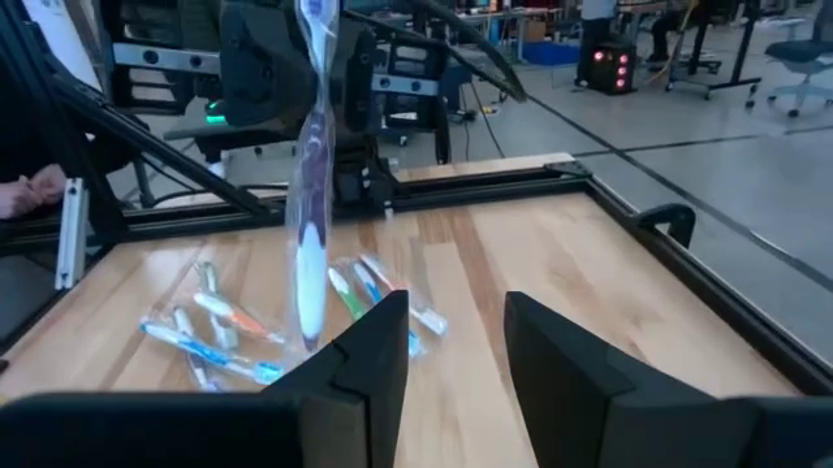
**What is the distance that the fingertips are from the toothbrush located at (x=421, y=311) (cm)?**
33.9 cm.

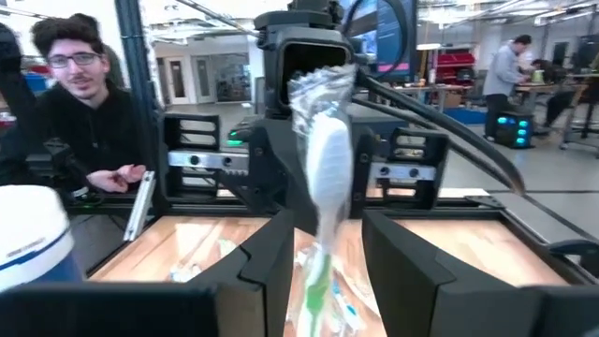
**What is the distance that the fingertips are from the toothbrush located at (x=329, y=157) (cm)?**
2.4 cm.

